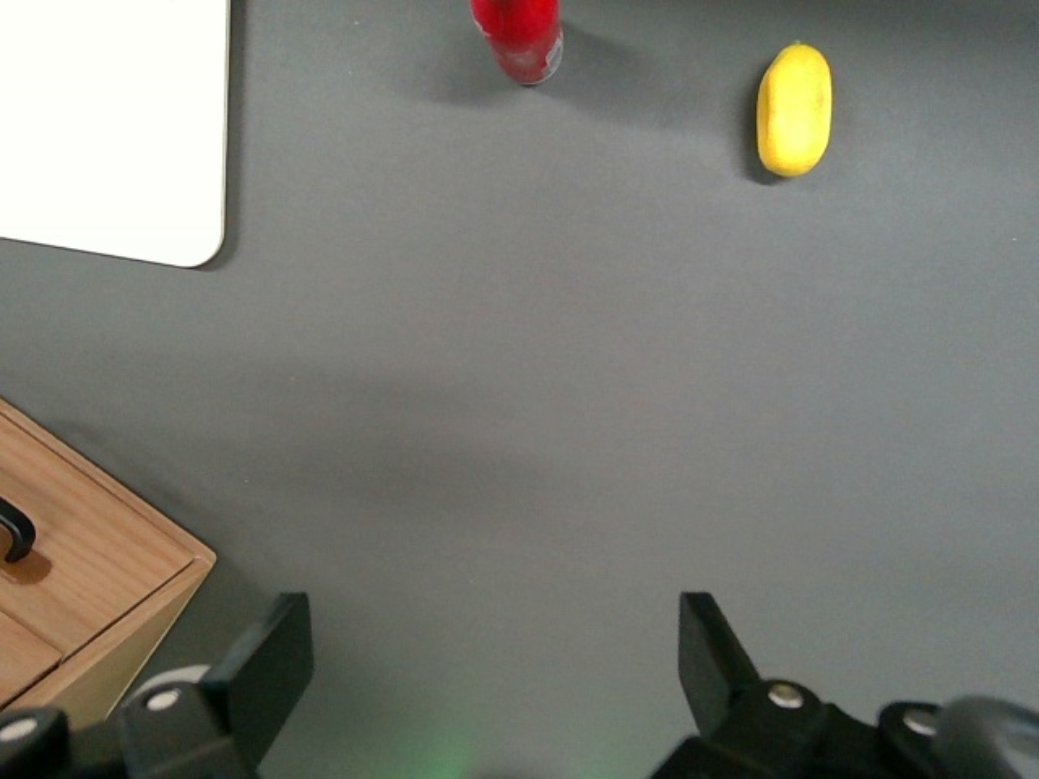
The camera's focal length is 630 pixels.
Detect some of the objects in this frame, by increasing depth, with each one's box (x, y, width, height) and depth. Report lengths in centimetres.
- red can: [471, 0, 92, 86], 35.9 cm
- yellow toy fruit: [757, 42, 76, 135], 41.7 cm
- wooden drawer box: [0, 401, 214, 326], 49.1 cm
- white board: [0, 0, 229, 266], 49.9 cm

